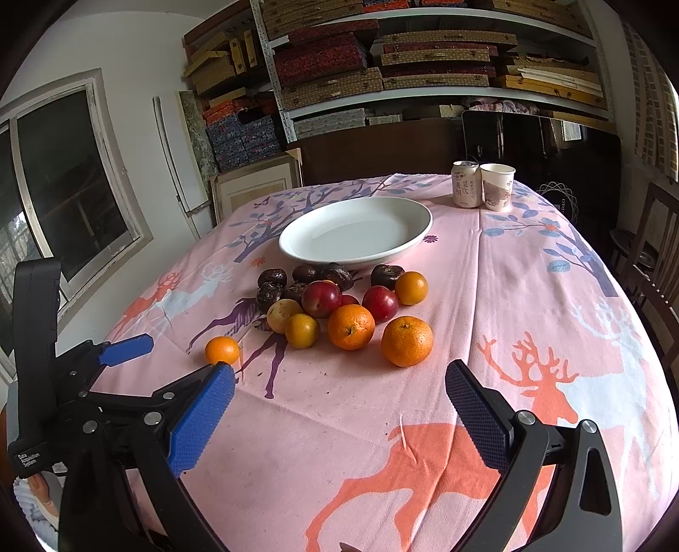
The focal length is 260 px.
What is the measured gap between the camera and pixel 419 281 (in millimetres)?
276

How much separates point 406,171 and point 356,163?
26.1cm

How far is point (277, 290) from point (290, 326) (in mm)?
88

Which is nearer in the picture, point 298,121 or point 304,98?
point 304,98

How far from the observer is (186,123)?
1.20m

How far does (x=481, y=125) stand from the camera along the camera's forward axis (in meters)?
0.88

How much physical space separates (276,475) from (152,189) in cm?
156.5

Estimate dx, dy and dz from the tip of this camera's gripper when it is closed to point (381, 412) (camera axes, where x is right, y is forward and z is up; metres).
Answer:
(0.031, 0.063, -0.062)

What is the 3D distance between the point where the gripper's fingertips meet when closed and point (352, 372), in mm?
115

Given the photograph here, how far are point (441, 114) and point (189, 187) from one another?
4.918ft

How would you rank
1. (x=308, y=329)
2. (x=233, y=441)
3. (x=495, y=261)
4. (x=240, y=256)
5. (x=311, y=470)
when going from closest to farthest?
(x=311, y=470) → (x=233, y=441) → (x=308, y=329) → (x=495, y=261) → (x=240, y=256)

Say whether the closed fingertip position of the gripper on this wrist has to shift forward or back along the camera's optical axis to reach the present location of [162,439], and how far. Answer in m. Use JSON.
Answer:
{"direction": "back", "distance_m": 0.073}

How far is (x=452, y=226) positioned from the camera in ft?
1.37

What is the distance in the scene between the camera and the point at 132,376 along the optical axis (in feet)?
0.90

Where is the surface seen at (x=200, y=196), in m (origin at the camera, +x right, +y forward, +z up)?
(-0.919, 1.450, 0.605)

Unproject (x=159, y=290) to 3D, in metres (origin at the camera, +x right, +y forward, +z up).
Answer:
(-0.376, 0.447, -0.002)

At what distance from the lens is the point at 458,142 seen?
40.03 inches

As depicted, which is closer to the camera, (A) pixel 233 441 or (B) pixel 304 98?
(A) pixel 233 441

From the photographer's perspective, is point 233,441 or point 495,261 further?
point 495,261

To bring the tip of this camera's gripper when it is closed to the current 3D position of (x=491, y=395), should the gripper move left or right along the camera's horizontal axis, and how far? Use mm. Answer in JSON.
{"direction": "right", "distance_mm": 53}

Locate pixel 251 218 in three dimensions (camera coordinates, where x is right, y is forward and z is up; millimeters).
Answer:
(-246, 672, 194)

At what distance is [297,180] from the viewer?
130.5 cm

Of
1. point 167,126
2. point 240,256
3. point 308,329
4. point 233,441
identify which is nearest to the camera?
point 233,441

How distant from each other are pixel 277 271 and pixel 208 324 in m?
0.13

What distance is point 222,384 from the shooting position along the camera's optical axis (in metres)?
0.10

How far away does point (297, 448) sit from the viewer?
0.18m

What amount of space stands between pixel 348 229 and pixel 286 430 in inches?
14.29
